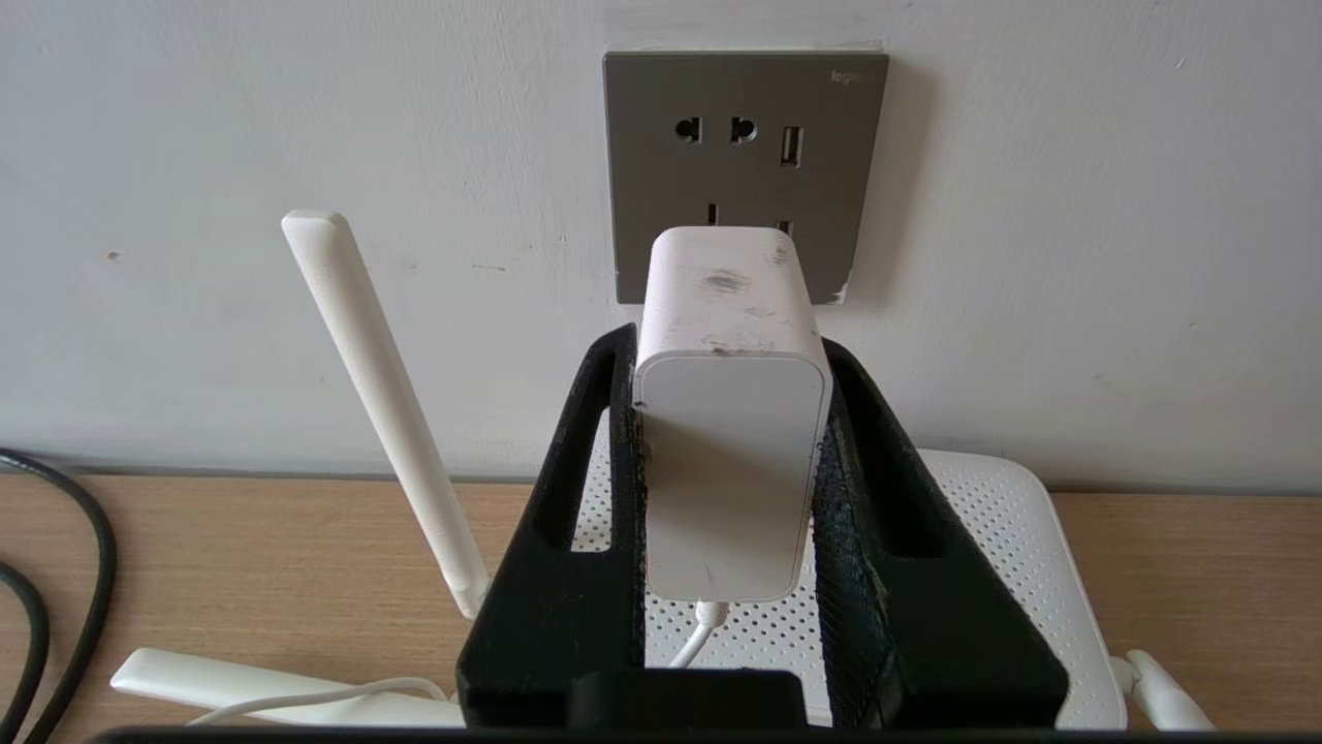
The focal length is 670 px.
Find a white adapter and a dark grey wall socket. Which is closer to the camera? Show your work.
White adapter: pixel (728, 412), depth ≈ 10.3 cm
Dark grey wall socket: pixel (745, 124), depth ≈ 20.5 cm
Compare the depths: 10.3 < 20.5
Closer: white adapter
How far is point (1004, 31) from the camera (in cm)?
19.3
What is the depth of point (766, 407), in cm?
10.2
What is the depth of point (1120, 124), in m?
0.21
